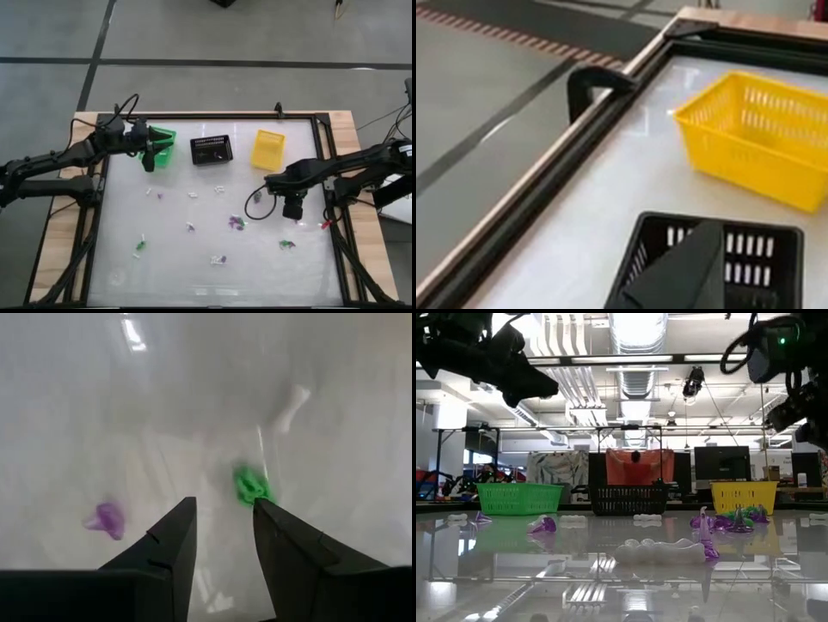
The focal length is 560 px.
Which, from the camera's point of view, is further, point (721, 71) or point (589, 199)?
point (721, 71)

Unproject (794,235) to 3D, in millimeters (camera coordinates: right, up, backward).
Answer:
(113, -54, -355)

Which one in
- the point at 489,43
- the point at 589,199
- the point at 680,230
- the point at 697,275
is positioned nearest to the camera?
the point at 697,275

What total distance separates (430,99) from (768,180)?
2231mm

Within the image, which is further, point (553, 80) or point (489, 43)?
point (489, 43)

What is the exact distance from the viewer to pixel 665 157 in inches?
21.01

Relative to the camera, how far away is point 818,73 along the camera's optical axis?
649 mm

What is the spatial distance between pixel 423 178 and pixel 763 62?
1594mm

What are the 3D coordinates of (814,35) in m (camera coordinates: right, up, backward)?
(0.260, 0.162, -0.722)

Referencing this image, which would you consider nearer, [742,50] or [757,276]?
[757,276]

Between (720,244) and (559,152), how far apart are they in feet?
1.451

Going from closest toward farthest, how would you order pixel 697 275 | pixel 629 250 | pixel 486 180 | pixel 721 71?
pixel 697 275, pixel 629 250, pixel 721 71, pixel 486 180

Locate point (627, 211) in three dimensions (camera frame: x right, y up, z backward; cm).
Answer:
(0.6, -4.7, -47.5)

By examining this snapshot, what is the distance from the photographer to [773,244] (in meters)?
0.365

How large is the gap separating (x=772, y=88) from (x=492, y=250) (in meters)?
0.288

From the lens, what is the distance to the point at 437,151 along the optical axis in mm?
2161

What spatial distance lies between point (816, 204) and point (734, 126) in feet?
0.470

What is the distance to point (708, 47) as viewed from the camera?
70.4 centimetres

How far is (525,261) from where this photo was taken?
1.441 feet

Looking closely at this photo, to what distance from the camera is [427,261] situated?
1.696 m

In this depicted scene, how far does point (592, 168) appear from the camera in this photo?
1.743 feet

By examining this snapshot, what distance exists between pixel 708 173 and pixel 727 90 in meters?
0.092

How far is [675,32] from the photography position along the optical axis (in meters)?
0.744
